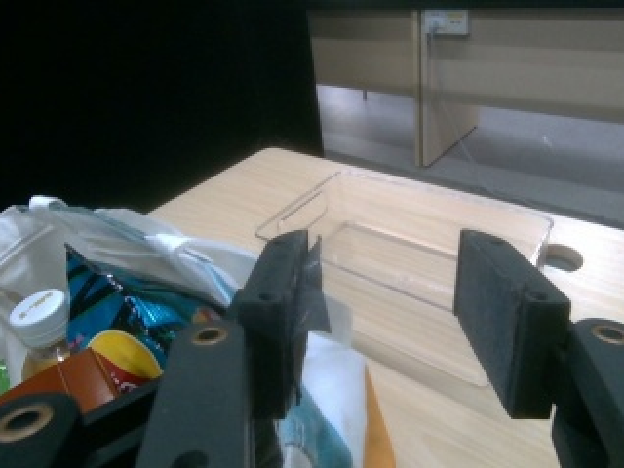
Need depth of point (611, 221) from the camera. 145.4 centimetres
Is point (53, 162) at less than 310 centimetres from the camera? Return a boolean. True
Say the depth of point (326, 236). 55.1 centimetres
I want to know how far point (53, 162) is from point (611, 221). 183.5 centimetres
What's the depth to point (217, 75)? 154.0 centimetres
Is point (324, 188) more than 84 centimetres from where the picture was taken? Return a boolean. False
